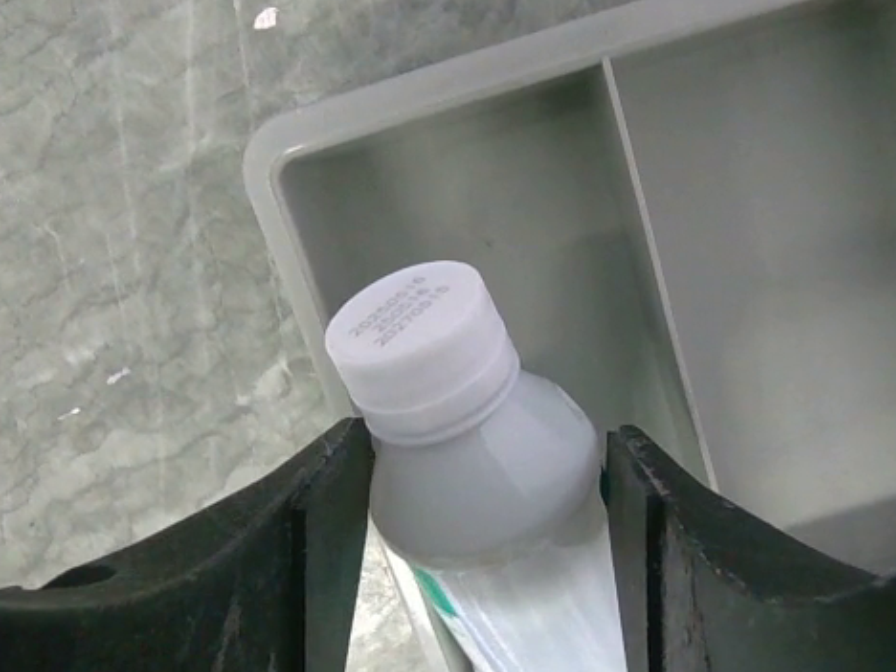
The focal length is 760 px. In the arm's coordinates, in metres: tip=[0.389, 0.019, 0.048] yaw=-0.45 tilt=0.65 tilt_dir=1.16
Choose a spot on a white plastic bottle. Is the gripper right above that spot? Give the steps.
White plastic bottle: pixel (470, 437)
Going straight down, the gripper lands at: (506, 431)
Gap right in the image ~ -0.006 m
Gap up in the image ~ 0.005 m
Image right, in the arm's axes = (cos(yaw), sin(yaw)) = (cos(-0.45), sin(-0.45)) = (0.900, -0.435)
Image up, in the arm's axes = (-sin(yaw), cos(yaw)) = (0.435, 0.900)
Move = gap right * image right + gap up * image up = -0.006 * (0.900, -0.435) + 0.005 * (0.435, 0.900) = (-0.003, 0.007) m
Goal = tip + move = (0.389, 0.019) + (-0.003, 0.007) = (0.386, 0.026) m
Distance to move = sqrt((-0.003)**2 + 0.007**2) = 0.008 m
Lined up (within 0.02 m)? 0.008 < 0.02, so yes
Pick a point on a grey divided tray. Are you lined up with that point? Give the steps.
Grey divided tray: pixel (814, 276)
Going straight down, the gripper lands at: (506, 431)
Gap right in the image ~ 0.073 m
Gap up in the image ~ 0.026 m
Image right, in the arm's axes = (cos(yaw), sin(yaw)) = (cos(-0.45), sin(-0.45)) = (0.900, -0.435)
Image up, in the arm's axes = (-sin(yaw), cos(yaw)) = (0.435, 0.900)
Move = gap right * image right + gap up * image up = 0.073 * (0.900, -0.435) + 0.026 * (0.435, 0.900) = (0.077, -0.008) m
Goal = tip + move = (0.389, 0.019) + (0.077, -0.008) = (0.466, 0.011) m
Distance to move = sqrt(0.077**2 + (-0.008)**2) = 0.077 m
Lined up (within 0.02 m)? 0.077 >= 0.02, so no
